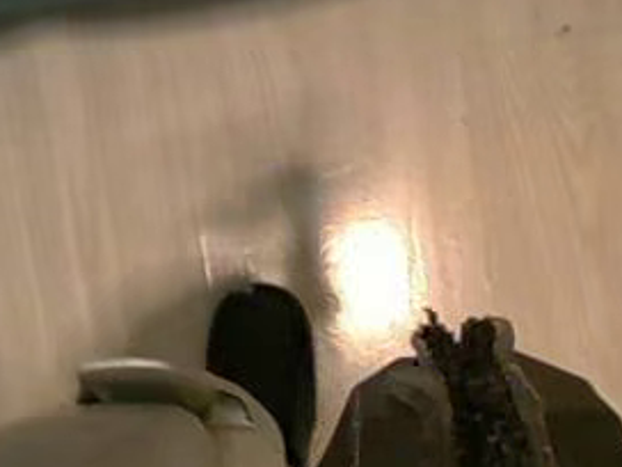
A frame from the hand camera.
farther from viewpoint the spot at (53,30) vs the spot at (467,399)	The spot at (53,30).
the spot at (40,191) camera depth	624 mm.
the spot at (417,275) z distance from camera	640 mm.
